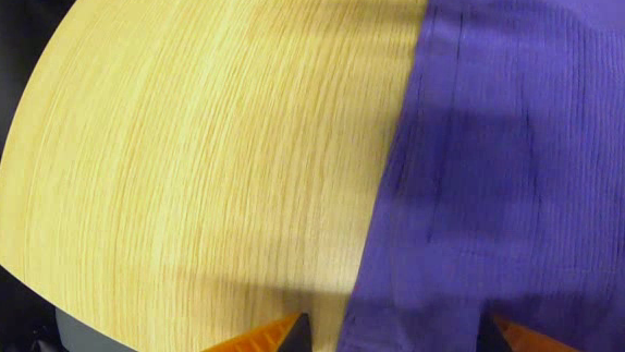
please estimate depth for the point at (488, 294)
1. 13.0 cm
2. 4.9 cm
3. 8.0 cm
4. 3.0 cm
1
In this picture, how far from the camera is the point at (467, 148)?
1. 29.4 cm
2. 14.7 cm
2
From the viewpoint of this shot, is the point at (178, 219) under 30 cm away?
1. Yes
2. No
1
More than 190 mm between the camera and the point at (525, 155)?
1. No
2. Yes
1
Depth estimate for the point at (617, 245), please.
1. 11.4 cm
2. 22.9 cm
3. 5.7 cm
1
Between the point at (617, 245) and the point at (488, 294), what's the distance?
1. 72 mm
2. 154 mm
1
